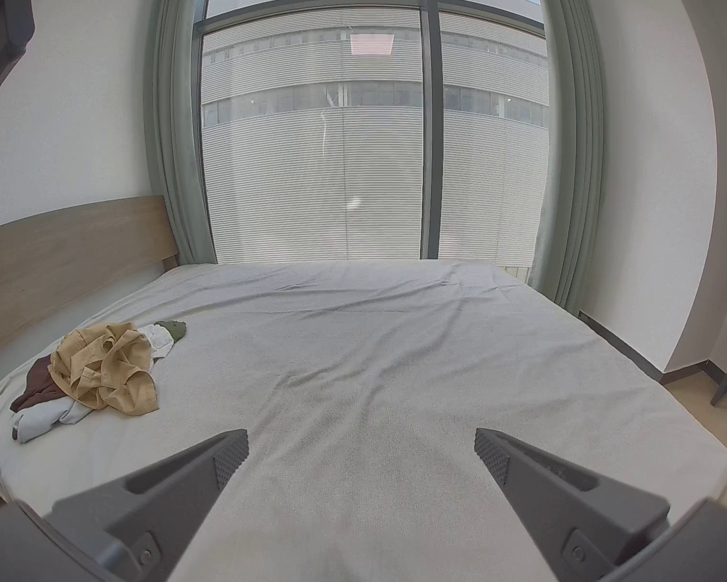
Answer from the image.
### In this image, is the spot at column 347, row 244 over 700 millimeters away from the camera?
yes

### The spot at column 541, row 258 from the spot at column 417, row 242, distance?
78.8 centimeters

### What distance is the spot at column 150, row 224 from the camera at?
115.0 centimeters

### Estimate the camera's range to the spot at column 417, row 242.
154.8 centimeters

